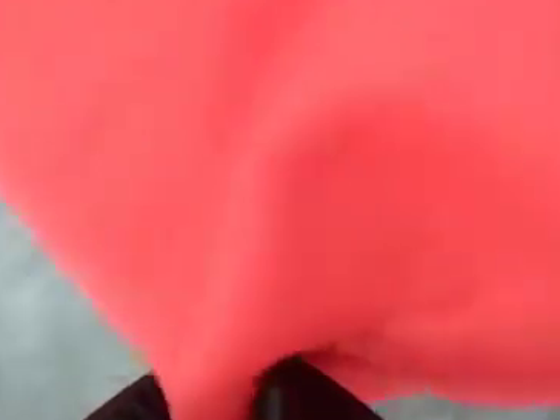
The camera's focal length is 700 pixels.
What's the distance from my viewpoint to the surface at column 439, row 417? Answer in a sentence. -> The surface at column 439, row 417 has a depth from the camera of 0.137 m.
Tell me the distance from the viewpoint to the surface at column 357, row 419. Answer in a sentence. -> The surface at column 357, row 419 has a depth from the camera of 0.109 m.
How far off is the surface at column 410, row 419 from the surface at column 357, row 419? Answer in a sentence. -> The Euclidean distance from the surface at column 357, row 419 to the surface at column 410, row 419 measures 0.034 m.
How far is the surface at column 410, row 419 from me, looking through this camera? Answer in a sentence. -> The image puts the surface at column 410, row 419 at a depth of 0.138 m.
